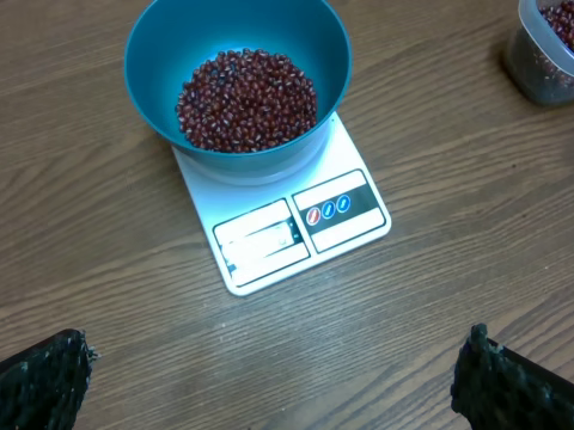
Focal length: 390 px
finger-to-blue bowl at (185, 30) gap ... 312 millimeters
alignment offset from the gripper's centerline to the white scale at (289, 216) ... 10 millimeters right / 74 millimeters down
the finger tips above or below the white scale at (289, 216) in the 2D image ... below
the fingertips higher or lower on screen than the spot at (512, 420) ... higher
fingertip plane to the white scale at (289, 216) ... 226 millimeters
